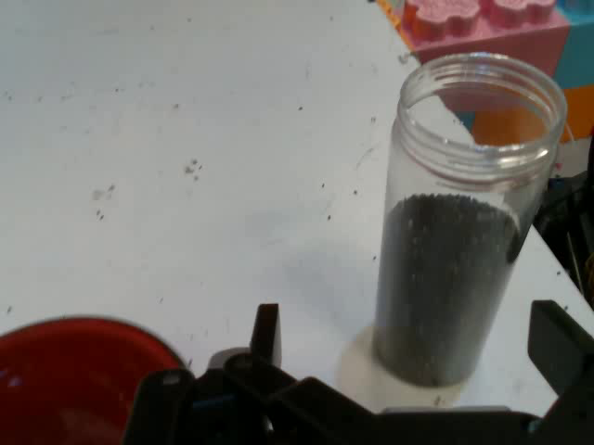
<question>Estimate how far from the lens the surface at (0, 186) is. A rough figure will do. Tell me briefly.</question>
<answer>Estimated at 18 inches.</answer>
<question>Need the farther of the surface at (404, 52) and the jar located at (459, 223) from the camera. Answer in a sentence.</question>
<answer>The surface at (404, 52) is deeper.</answer>
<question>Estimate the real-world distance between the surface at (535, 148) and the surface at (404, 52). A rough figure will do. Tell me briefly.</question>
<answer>Roughly 16 inches in a straight line.</answer>
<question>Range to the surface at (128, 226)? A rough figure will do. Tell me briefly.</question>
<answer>Roughly 17 inches from the viewpoint.</answer>
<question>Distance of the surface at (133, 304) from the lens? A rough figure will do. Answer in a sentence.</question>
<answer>The depth is 15 inches.</answer>
